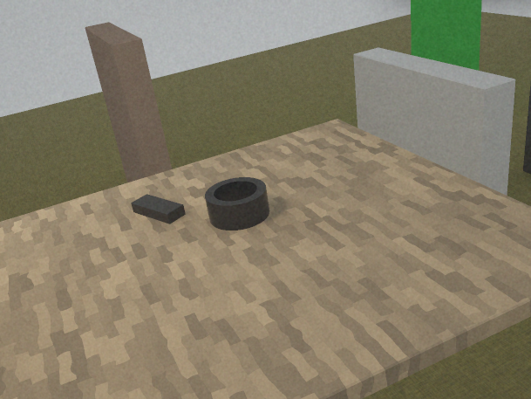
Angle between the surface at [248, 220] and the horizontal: 90 degrees
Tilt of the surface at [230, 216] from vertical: 0 degrees
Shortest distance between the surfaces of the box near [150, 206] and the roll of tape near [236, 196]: 5.0cm
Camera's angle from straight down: 63 degrees
